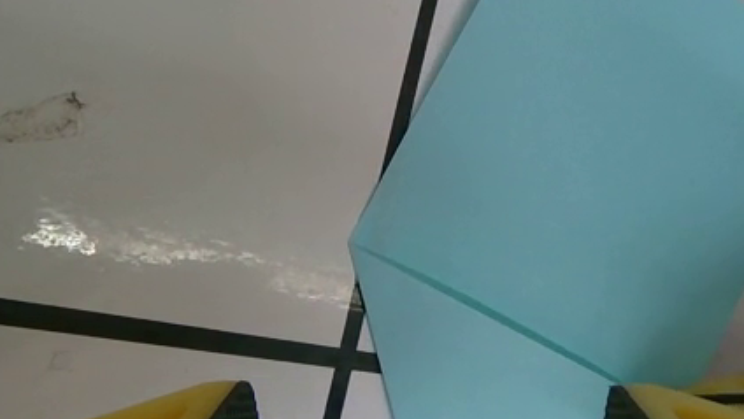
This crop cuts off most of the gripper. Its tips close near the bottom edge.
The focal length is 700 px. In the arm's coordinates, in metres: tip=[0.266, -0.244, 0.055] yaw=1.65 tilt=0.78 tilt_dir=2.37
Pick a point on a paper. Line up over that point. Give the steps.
Paper: at (583, 193)
Where the gripper would land: (282, 345)
Offset right in the image ≈ 0.080 m
Offset up in the image ≈ 0.028 m
Image right, in the arm's axes = (cos(yaw), sin(yaw)) = (cos(1.65), sin(1.65)) = (-0.079, 0.997)
Image up, in the arm's axes = (-sin(yaw), cos(yaw)) = (-0.997, -0.079)
Move = offset right * image right + offset up * image up = 0.080 * (-0.079, 0.997) + 0.028 * (-0.997, -0.079) = (-0.034, 0.078) m
New position = tip + move = (0.266, -0.244) + (-0.034, 0.078) = (0.232, -0.166) m
Distance to move = sqrt((-0.034)^2 + 0.078^2) = 0.085 m
Lined up before moving (within 0.02 m)? 0.085 >= 0.02, so no
